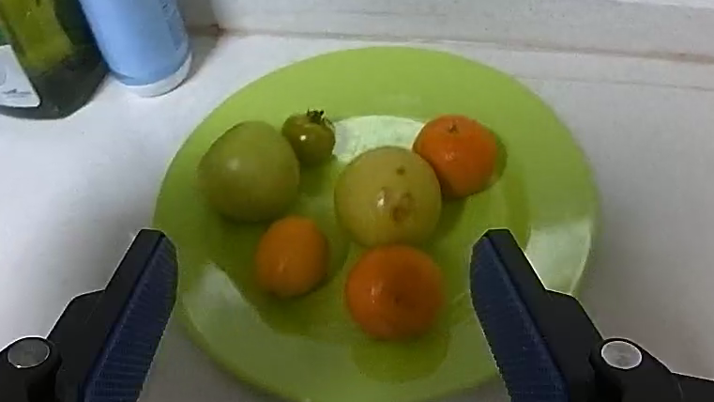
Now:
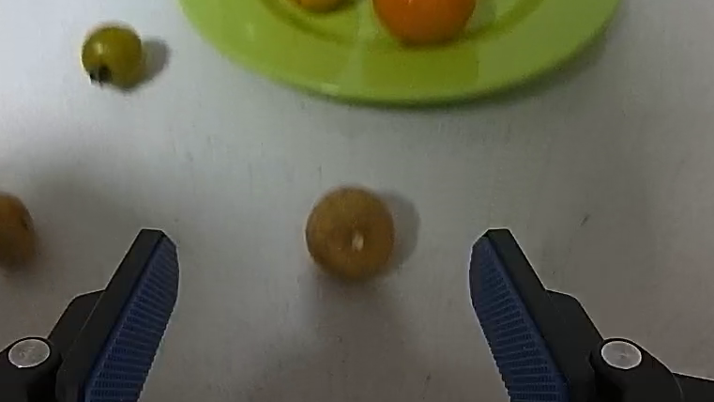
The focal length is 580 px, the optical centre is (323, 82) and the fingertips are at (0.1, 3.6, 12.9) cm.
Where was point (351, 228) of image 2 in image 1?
out of view
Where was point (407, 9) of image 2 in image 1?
[378, 315]
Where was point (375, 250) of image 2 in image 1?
out of view
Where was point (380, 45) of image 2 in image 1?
[355, 334]
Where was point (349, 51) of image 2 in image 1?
[325, 346]
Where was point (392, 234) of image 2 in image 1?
out of view
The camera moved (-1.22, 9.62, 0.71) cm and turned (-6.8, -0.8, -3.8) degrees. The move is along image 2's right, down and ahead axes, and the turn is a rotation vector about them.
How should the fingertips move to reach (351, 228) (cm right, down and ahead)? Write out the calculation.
Match in image 1: out of view, so can't triangulate
Depth by eye ≈ 16.5 cm
Right of the camera = (x − centre x) × depth / focal length = (351 − 323) × 16.5 / 580 = 0.8 cm
Down from the camera = (y − centre y) × depth / focal length = (228 − 82) × 16.5 / 580 = 4.2 cm
From the fingertips = (right, down, depth) − fingertips = (0.8, 4.2, 16.5) − (0.1, 3.6, 12.9) = (0.7, 0.6, 3.6) cm
Is that point where the fingertips would close? no
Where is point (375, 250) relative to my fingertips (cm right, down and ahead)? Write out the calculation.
Match in image 1: out of view, so can't triangulate
Depth by eye ≈ 16.5 cm
Right of the camera ≈ 1.6 cm
Down from the camera ≈ 4.9 cm
From the fingertips = (right, down, depth) − fingertips = (1.6, 4.9, 16.5) − (0.1, 3.6, 12.9) = (1.5, 1.3, 3.6) cm
Is that point where the fingertips would close? no
